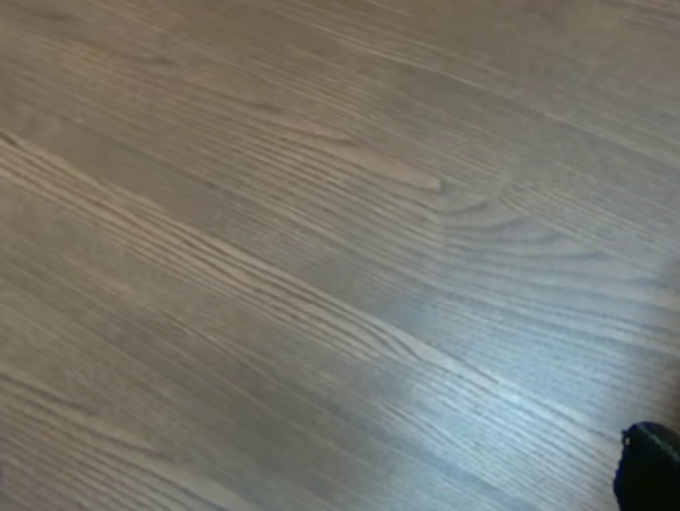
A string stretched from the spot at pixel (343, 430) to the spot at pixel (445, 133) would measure 25cm.
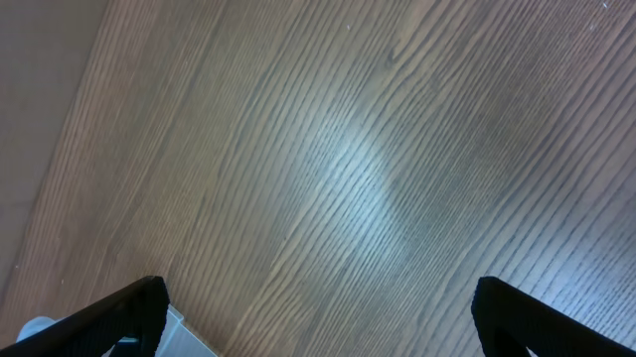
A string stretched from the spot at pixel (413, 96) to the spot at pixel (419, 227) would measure 13cm.
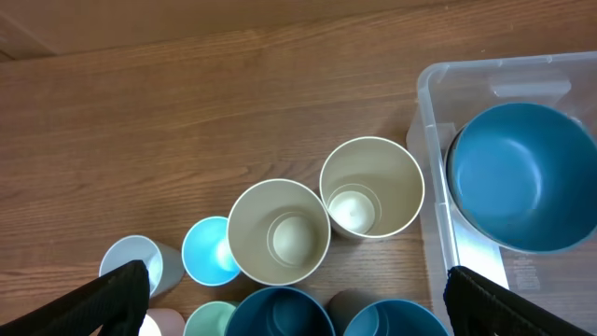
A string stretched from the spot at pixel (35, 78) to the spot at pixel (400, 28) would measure 65cm.
